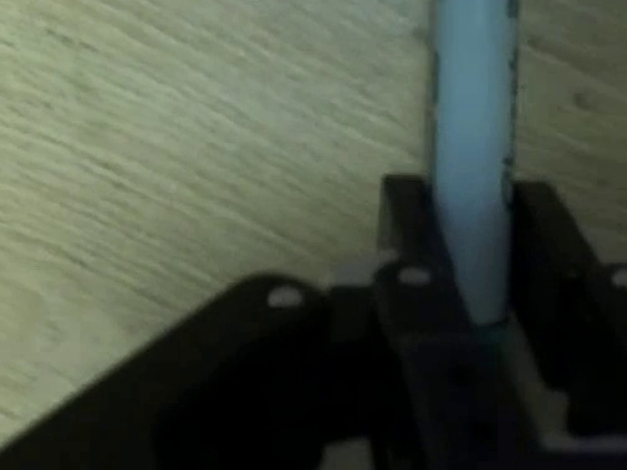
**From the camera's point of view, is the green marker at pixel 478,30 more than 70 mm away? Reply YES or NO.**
YES

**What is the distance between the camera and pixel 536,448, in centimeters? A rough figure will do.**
9 cm

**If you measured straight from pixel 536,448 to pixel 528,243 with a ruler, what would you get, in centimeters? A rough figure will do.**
7 cm

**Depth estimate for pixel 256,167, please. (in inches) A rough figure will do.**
8 in

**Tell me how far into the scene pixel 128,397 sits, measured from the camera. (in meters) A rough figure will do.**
0.10 m

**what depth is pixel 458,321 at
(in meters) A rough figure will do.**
0.12 m

